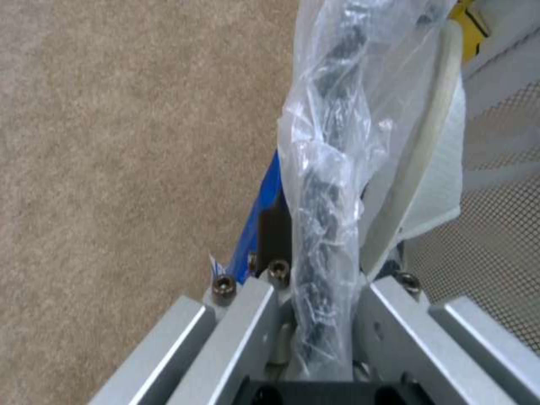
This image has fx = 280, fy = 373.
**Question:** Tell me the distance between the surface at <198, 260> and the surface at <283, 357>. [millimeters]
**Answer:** Estimated: 283 mm.

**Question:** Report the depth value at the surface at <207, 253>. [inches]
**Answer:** It's roughly 14.3 in from the lens.

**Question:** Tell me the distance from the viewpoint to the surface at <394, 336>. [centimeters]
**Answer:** Looks like 7.4 cm.

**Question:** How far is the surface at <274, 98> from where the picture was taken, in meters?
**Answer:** That's 0.432 m.

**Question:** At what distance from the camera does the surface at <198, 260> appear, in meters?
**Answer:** 0.361 m.

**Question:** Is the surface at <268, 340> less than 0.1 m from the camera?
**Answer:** Yes

